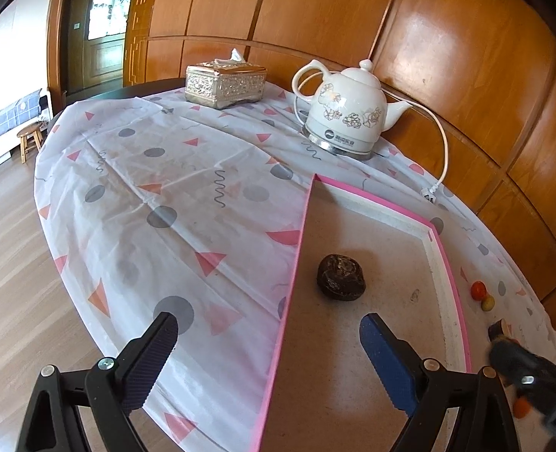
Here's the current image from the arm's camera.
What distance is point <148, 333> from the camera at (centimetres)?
8.0 centimetres

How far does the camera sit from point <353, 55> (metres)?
0.430 metres

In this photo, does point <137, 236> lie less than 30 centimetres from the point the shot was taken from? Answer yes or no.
yes

